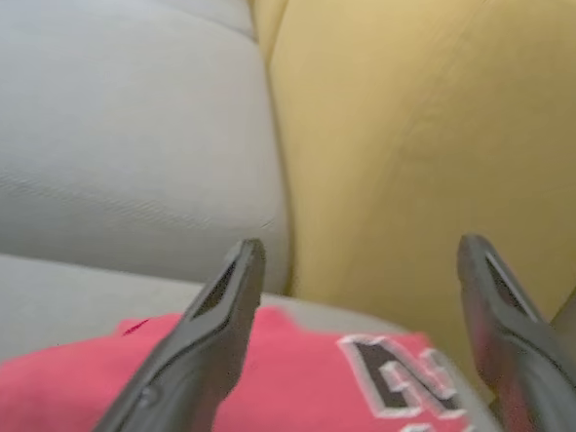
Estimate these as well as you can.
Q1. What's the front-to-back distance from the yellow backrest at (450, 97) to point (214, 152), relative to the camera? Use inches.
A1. 8.3

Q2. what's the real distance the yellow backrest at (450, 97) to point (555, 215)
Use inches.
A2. 6.6

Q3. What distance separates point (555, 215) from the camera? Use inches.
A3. 17.4

